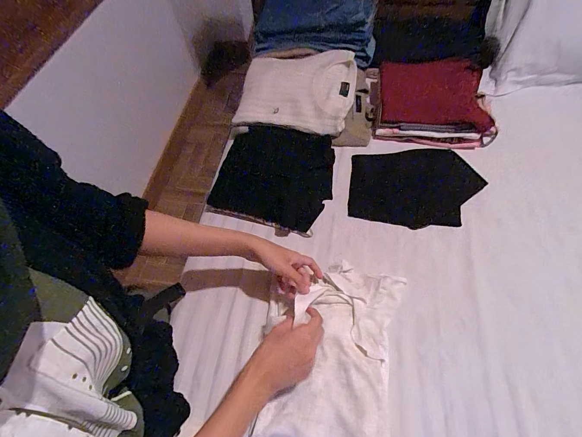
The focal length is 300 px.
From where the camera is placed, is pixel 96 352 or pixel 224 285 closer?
pixel 96 352

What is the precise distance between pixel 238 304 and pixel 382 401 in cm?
27.6

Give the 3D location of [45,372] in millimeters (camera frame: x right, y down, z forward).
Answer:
(-148, 93, 179)

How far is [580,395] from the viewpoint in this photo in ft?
1.46

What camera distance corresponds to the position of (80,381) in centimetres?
19.9

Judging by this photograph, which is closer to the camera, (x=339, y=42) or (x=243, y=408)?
(x=243, y=408)

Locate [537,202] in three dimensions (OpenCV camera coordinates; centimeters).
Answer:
(47.9, -3.1, 57.3)

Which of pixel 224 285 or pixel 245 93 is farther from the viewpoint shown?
pixel 245 93

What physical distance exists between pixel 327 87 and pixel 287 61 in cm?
15.2

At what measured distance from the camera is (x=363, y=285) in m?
0.52

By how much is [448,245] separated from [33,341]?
0.60m

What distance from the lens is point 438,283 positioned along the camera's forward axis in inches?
21.11

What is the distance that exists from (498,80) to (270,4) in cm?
60.3

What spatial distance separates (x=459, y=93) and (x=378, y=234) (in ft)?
1.31

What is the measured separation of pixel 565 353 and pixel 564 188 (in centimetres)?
30.9

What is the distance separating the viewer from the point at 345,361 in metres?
0.45

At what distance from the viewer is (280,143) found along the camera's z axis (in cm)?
70.0

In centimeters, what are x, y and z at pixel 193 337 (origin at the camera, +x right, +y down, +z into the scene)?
(-16.9, 20.6, 51.1)

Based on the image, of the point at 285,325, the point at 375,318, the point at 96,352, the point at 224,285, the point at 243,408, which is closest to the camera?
the point at 96,352

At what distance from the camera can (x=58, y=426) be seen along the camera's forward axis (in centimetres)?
18.3

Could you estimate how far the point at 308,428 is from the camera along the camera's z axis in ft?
1.37

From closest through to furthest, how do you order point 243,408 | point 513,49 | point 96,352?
point 96,352 → point 243,408 → point 513,49

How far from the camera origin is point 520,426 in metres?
0.43
